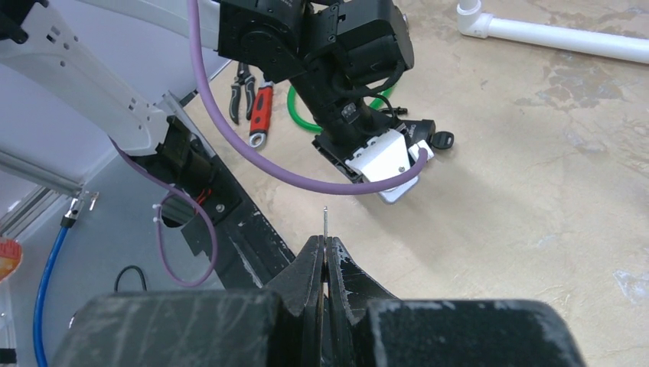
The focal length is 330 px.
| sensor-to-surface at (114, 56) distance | 25.6 inches |
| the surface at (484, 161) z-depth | 16.9 inches |
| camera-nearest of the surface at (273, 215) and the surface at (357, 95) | The surface at (357, 95) |
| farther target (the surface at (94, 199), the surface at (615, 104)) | The surface at (94, 199) |
